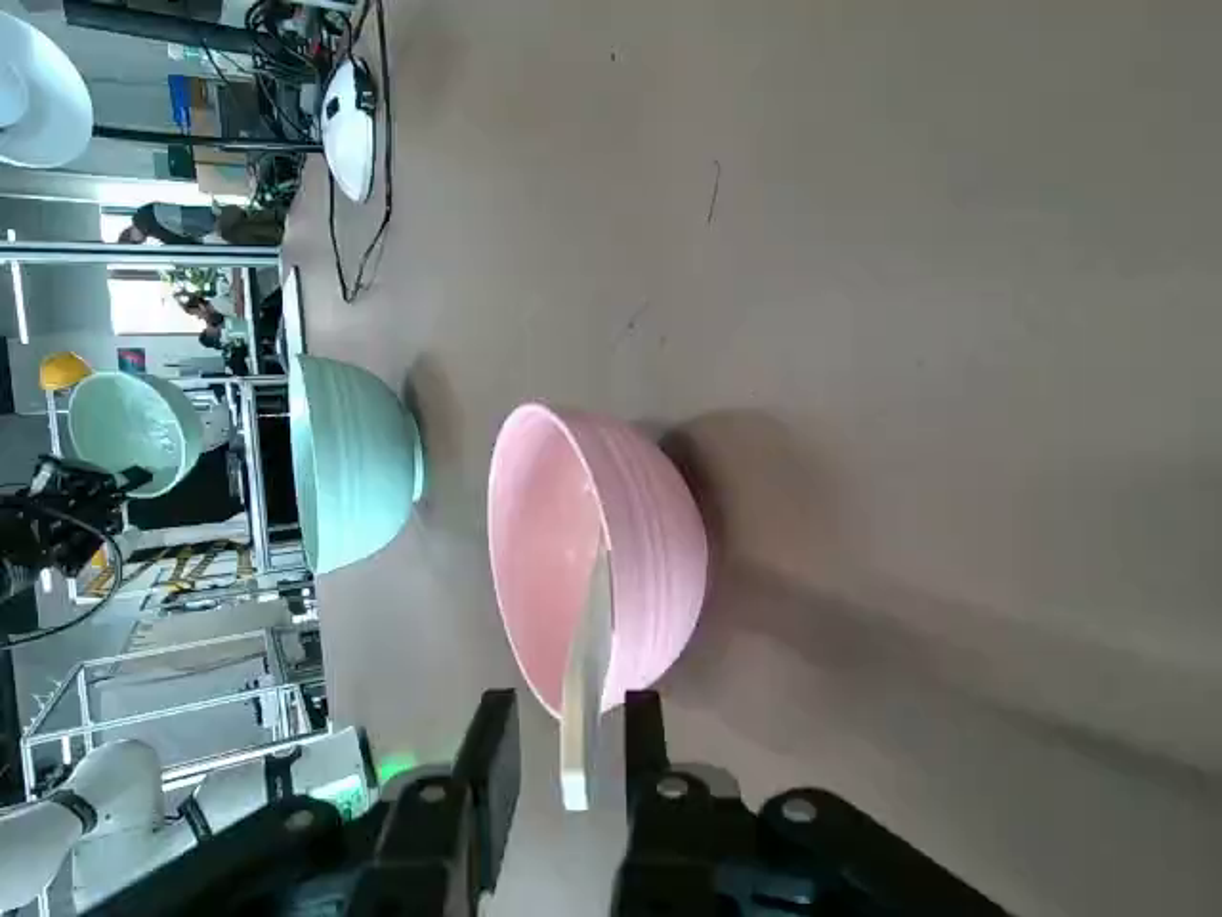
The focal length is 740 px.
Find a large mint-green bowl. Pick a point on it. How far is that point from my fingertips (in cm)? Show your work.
Where the fingertips would meet: pixel (573, 720), depth: about 15.6 cm
Large mint-green bowl: pixel (358, 453), depth: about 59.5 cm
Forward = object depth - fingertip depth = 59.5 - 15.6 = 43.9 cm
Right of the fingertips: about -19.7 cm
Down from the fingertips: about -6.1 cm
Total distance = sqrt(forward^2 + right^2 + down^2) = sqrt(43.9^2 + (-19.7)^2 + (-6.1)^2) = 48.5 cm
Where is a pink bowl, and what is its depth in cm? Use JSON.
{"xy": [562, 482], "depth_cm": 32.3}
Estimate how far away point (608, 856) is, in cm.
39.0
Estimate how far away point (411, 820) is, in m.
0.101
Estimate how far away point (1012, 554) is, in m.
0.171
